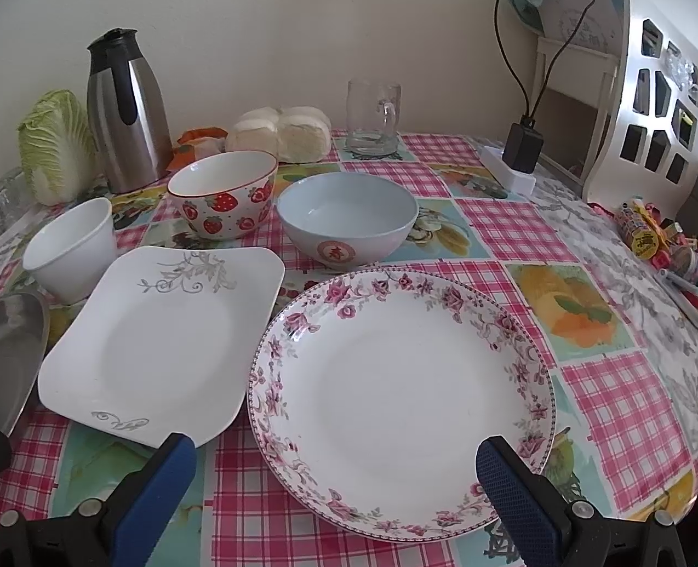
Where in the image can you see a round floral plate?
(404,384)

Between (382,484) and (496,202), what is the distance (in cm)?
37.1

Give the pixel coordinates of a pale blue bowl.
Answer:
(347,217)

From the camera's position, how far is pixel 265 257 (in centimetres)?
24.7

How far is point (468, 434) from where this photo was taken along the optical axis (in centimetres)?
17.3

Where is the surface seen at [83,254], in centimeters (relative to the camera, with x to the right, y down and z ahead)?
(-23.3, -3.7, 23.0)

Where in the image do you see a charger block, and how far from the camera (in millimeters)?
(519, 154), 413 millimeters

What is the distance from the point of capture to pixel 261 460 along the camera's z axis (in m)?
0.16

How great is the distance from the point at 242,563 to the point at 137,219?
396 millimetres

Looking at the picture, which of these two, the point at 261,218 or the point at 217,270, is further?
the point at 261,218

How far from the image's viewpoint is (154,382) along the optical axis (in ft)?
0.62

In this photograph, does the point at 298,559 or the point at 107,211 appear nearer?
the point at 298,559

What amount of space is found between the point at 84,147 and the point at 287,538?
633 millimetres

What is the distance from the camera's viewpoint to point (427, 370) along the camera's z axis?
20.7 centimetres

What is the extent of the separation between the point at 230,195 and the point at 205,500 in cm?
23.3

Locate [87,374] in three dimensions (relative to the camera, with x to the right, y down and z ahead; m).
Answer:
(-0.188, 0.058, 0.182)

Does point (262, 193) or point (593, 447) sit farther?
point (262, 193)

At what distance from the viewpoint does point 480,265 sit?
299 mm

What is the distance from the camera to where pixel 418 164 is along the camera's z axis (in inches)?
18.68

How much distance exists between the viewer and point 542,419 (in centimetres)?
15.9

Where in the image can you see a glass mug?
[374,116]
